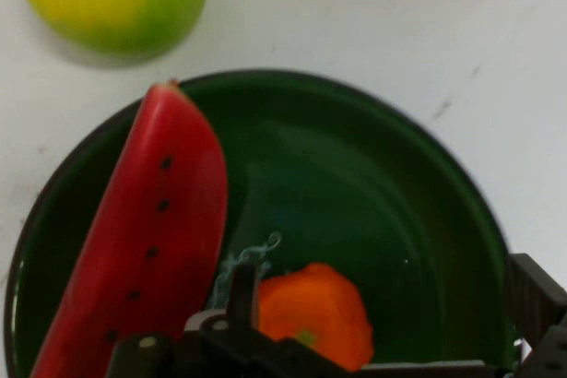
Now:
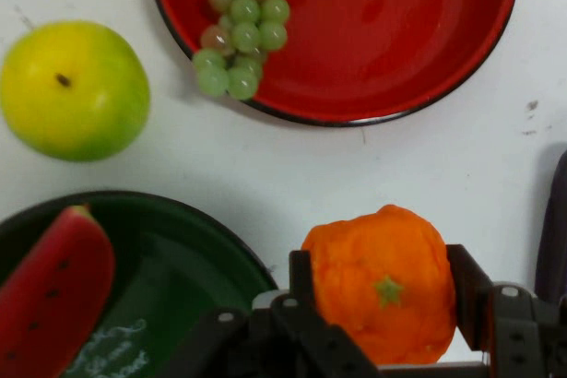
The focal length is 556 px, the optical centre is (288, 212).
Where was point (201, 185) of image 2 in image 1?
[298, 52]
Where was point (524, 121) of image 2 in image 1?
out of view
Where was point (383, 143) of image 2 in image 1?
out of view
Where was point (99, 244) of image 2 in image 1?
[201, 131]
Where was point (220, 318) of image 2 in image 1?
on the gripper
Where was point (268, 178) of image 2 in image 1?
[381, 18]
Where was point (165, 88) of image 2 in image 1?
out of view
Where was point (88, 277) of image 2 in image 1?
[200, 182]
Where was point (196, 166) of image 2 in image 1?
[286, 29]
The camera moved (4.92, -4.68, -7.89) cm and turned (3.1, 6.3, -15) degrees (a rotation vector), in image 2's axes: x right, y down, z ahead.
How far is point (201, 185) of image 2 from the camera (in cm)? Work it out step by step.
Match in image 1: (298, 52)
Lens distortion: small
Corrected for the turn = (298, 52) rotated by (-3.1, -6.3, 15) degrees = (274, 84)
Parallax in y = 84 - 185 = -101 px
Pixels from centre = 84 - 212 = -128 px
Depth = (focal length * move down - pixels from centre * move ahead) / parallax = (556 * (-4.68) - (-128) * (-7.89)) / (-101) = (-2602.08 - 1009.92) / (-101) = -3612 / (-101) = 35.8 cm
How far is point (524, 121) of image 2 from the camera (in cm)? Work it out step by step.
Match in image 1: out of view, so can't triangulate
Depth by eye ~ 39.0 cm
